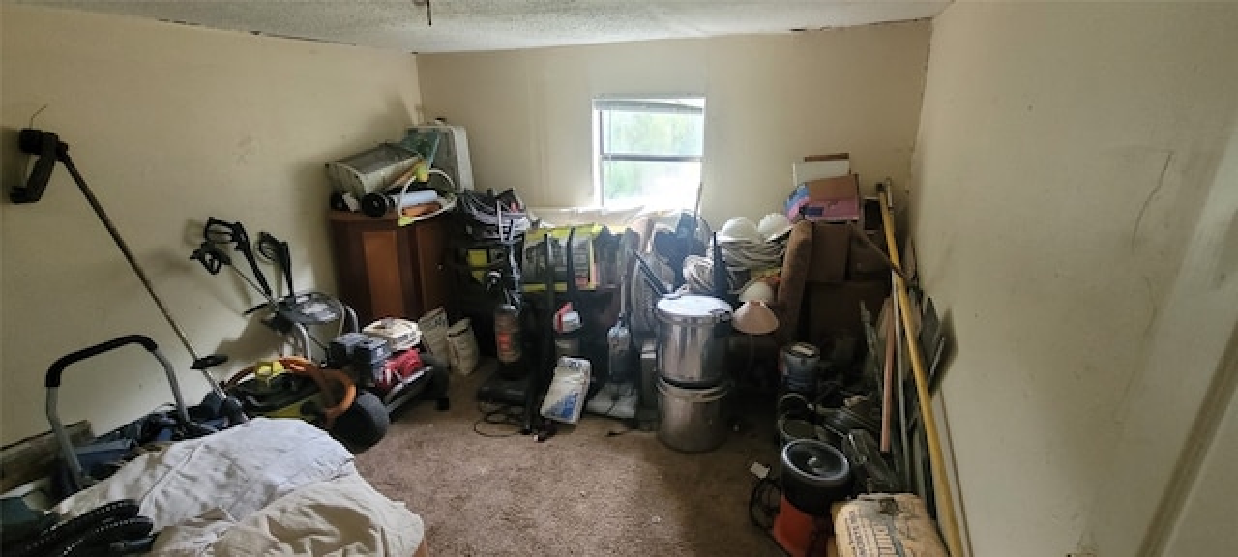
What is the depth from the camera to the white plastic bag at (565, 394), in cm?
282.4
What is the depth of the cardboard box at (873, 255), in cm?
271.9
